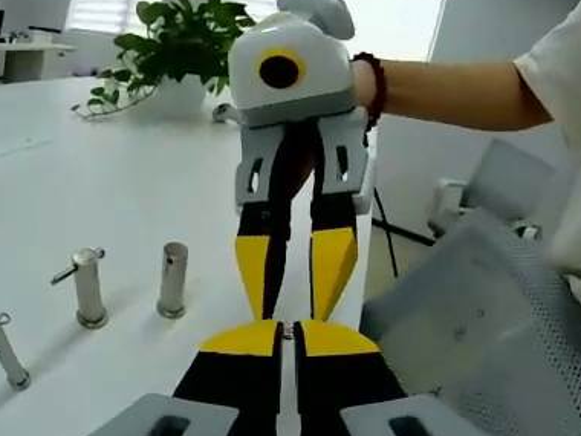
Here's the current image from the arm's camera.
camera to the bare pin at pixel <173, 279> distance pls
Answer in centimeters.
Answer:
About 24 centimeters.
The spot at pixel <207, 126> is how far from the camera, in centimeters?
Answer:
About 82 centimeters from the camera.
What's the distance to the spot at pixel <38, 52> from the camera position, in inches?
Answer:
Roughly 82 inches.
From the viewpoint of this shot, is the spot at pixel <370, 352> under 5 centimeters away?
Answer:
nope
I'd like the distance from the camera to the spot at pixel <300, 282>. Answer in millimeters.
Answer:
That's 350 millimeters.
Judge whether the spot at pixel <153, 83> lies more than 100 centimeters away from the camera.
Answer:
nope
